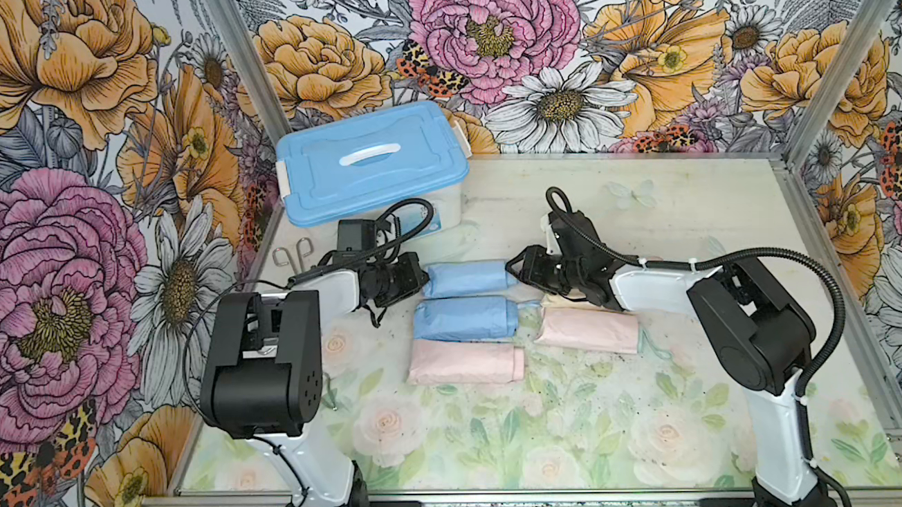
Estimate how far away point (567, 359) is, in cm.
92.9
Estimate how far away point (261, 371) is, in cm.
49.3
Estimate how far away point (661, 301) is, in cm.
67.5
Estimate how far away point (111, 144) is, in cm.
71.7
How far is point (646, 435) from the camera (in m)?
0.84
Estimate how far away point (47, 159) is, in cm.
62.4
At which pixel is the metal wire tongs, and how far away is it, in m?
(303, 238), 1.079 m
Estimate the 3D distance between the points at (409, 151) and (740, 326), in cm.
67.7
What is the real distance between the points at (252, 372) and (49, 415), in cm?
35.4
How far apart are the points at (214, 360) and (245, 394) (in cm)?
4.6
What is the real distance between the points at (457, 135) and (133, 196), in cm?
53.7
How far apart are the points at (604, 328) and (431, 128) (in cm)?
51.2
